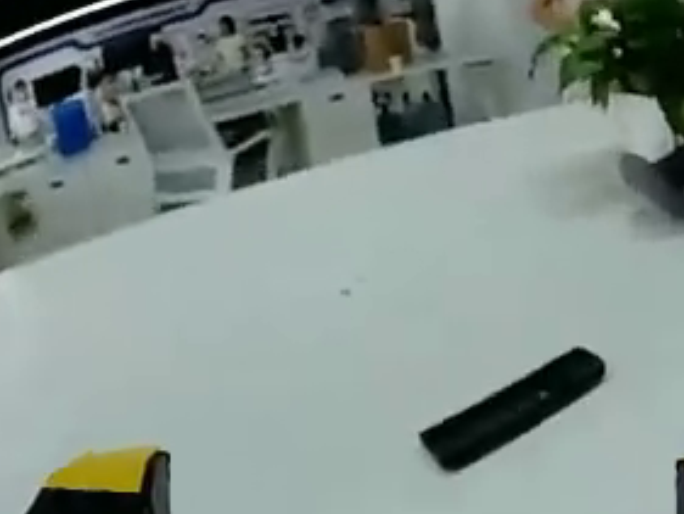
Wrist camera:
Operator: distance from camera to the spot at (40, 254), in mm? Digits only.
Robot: 2419
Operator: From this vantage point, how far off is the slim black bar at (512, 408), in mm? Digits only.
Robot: 346
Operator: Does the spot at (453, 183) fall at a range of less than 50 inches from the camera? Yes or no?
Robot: Yes
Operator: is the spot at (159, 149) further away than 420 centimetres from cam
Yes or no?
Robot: No
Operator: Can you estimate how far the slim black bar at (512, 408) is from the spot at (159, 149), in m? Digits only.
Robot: 2.020
